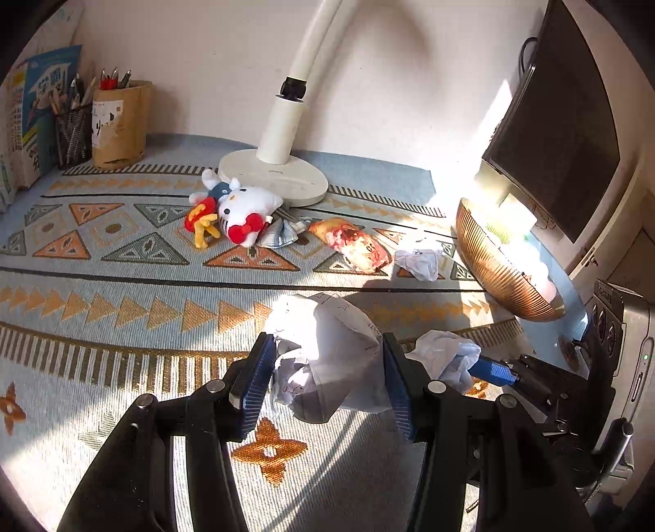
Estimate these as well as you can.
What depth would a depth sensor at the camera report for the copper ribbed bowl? 25.4 centimetres.
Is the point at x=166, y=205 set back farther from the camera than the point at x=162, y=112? Nope.
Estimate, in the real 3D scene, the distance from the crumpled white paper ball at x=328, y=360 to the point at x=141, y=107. 37.0 centimetres.
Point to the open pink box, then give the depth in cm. I don't see any open pink box in this image.
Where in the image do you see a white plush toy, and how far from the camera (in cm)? x=242, y=215, 19.9 centimetres
